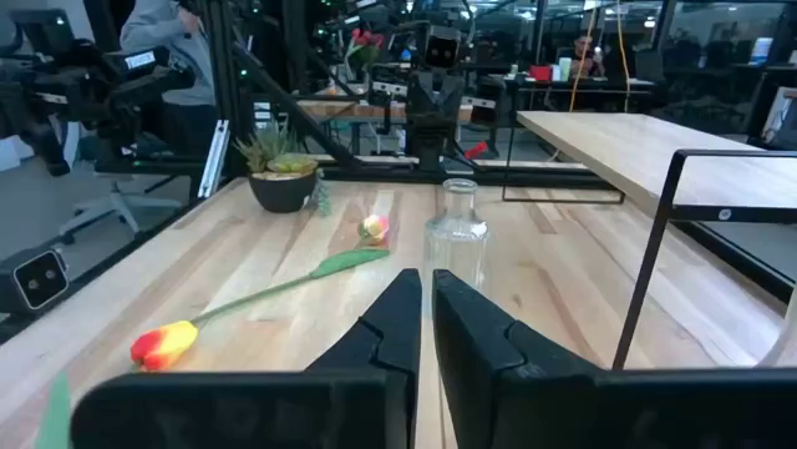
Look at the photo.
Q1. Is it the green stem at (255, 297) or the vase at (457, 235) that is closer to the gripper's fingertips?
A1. the vase

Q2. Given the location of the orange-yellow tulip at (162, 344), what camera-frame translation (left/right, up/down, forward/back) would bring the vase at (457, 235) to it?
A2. 23.8 centimetres left, 8.7 centimetres down, 1.4 centimetres back

